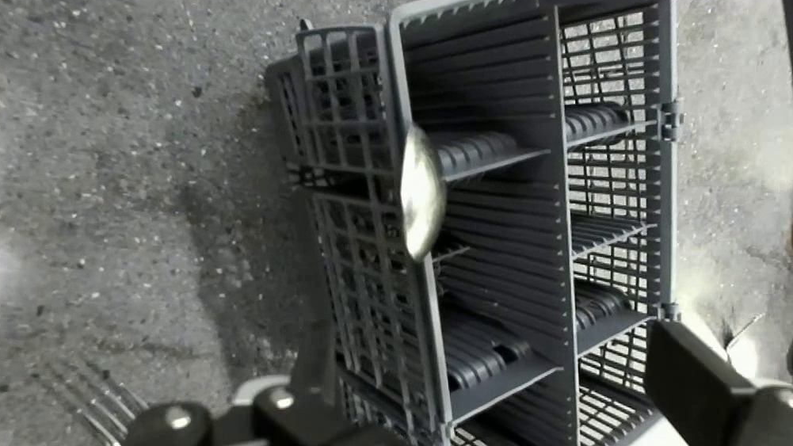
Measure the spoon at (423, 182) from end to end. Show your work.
True span ≈ 3.9 cm
Endpoints: (423, 131), (423, 256)
Span in the image = 256 - 131 = 125 px
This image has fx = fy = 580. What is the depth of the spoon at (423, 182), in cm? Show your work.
Depth = focal length * true span / span in the image = 580 * 3.9 / 125 = 18.1 cm
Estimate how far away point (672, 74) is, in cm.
26.0
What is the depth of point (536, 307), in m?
0.271
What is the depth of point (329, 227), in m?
0.260
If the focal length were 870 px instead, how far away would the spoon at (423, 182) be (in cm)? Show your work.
Depth = focal length * true span / span in the image = 870 * 3.9 / 125 = 27.1 cm
